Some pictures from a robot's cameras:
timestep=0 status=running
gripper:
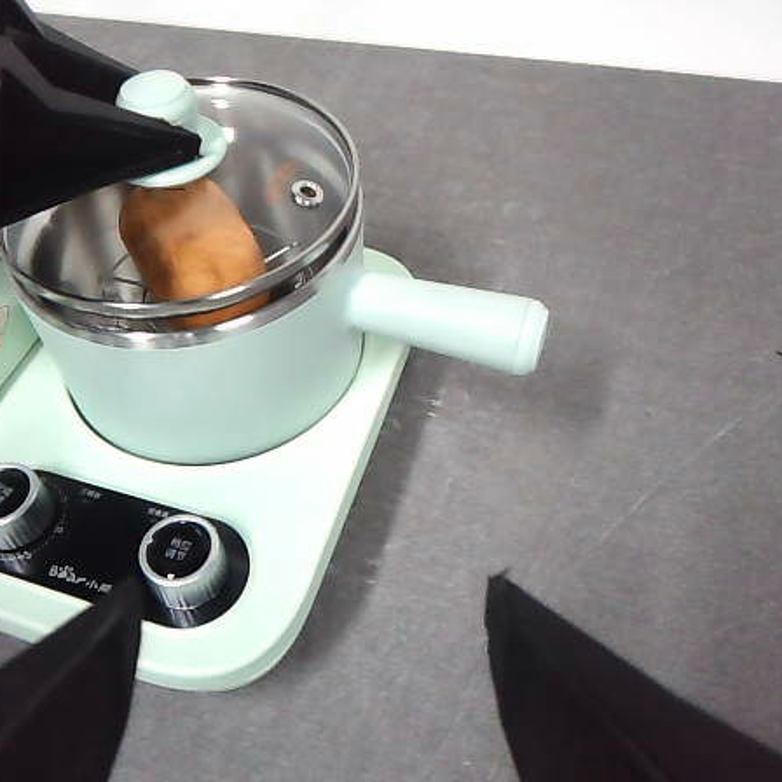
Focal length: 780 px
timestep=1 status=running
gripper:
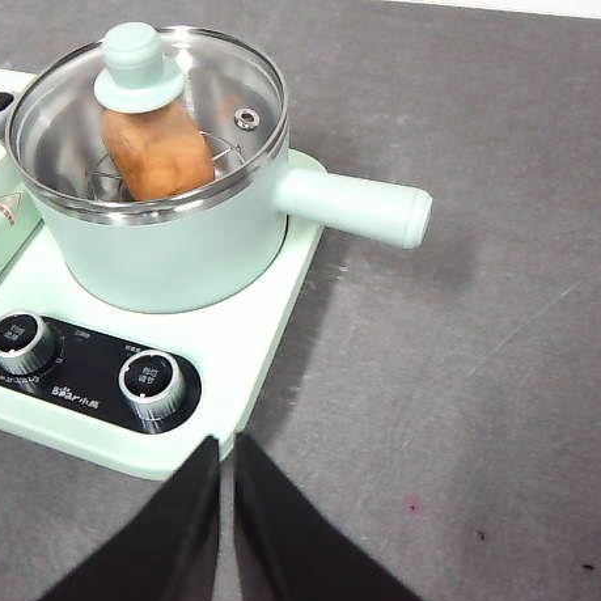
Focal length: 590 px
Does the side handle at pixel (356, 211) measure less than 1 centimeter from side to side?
Nope.
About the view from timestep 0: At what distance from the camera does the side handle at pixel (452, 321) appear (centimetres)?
It's 32.5 centimeters away.
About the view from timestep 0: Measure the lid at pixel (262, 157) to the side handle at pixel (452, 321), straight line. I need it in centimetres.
They're about 12.2 centimeters apart.
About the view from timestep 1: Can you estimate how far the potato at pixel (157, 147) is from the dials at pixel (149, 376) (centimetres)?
12.7 centimeters or so.
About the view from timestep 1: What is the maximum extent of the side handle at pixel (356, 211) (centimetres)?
It's 8.3 centimeters long.
